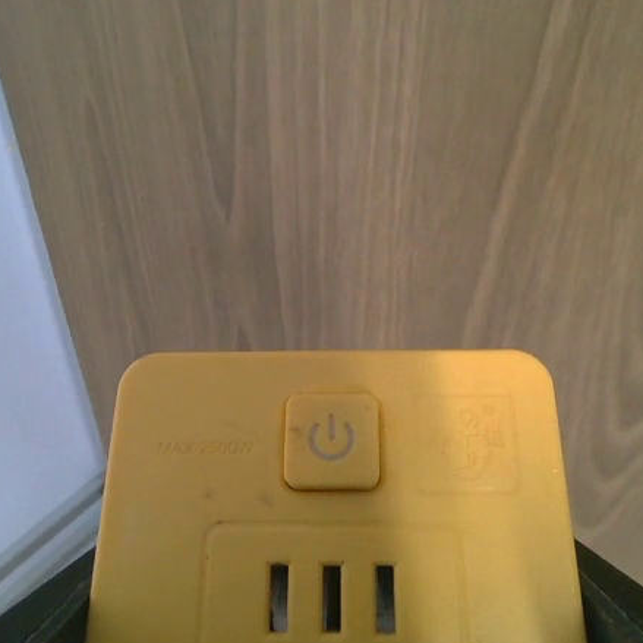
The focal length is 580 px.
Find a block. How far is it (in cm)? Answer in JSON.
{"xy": [337, 523], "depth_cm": 6.9}
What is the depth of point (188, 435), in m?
0.07
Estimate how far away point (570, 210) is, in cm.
16.8
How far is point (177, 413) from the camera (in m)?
0.07
